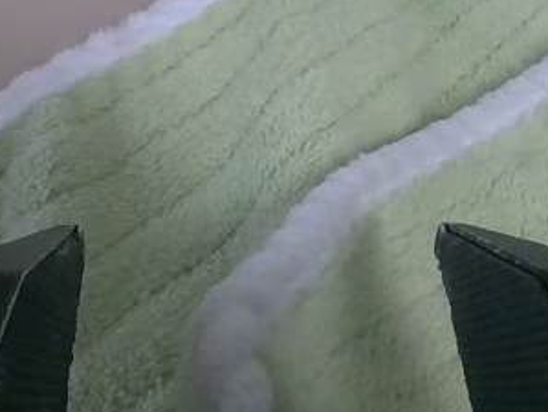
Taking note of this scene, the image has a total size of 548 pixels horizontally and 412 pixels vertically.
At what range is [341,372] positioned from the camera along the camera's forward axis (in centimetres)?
11.2

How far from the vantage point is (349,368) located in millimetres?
113

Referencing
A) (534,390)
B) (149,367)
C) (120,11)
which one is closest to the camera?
(534,390)

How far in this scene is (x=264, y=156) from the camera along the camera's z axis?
13.5 cm

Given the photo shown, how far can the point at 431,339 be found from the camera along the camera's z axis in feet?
0.392

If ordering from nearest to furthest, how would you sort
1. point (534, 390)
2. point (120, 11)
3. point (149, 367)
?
1. point (534, 390)
2. point (149, 367)
3. point (120, 11)

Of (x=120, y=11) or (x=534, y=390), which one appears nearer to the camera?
(x=534, y=390)

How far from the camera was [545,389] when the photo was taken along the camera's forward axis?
0.077 meters

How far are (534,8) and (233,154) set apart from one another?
8.9cm

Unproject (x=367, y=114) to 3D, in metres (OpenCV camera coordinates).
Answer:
(0.018, -0.018, 0.146)

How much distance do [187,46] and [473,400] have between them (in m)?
0.086

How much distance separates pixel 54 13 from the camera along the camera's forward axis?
142mm

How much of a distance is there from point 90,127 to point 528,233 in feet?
0.272

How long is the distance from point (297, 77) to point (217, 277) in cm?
4.7

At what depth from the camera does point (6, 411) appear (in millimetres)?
66

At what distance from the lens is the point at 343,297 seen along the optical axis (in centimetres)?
12.0

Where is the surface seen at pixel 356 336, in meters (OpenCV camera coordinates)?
(0.013, 0.021, 0.117)

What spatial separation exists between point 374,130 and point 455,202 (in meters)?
0.021

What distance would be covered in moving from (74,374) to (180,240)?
2.9 centimetres

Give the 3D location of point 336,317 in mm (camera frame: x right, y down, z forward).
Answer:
(10, 18, 118)

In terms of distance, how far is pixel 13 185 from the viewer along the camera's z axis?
0.120 m

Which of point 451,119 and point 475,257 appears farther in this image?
point 451,119

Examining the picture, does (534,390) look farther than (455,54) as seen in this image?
No
